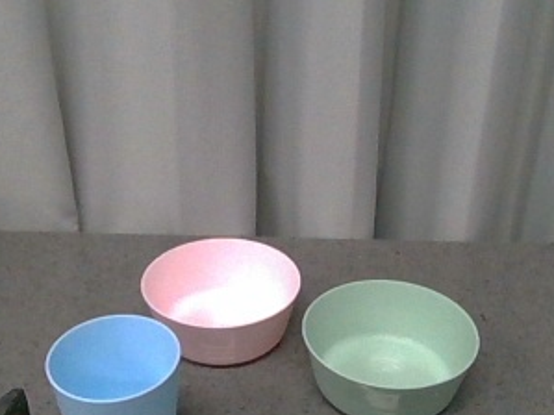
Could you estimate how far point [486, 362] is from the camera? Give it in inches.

about 21.4 inches

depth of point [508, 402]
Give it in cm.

about 50.6 centimetres

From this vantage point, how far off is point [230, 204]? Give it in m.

about 0.699 metres

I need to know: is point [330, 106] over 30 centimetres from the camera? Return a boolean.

true

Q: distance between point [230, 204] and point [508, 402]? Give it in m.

about 0.312 metres

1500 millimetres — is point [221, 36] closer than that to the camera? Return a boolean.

true

